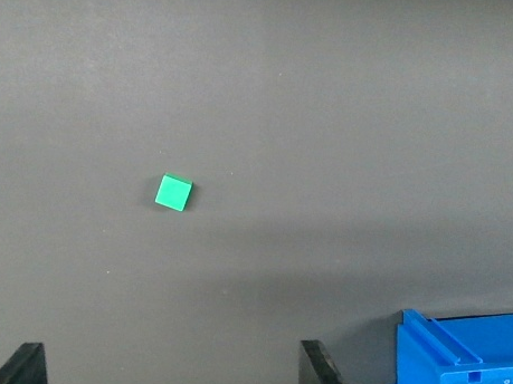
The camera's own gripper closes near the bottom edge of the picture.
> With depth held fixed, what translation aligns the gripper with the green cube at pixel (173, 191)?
2.5 cm left, 4.8 cm up
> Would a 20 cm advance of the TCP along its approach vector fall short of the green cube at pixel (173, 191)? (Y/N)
Y
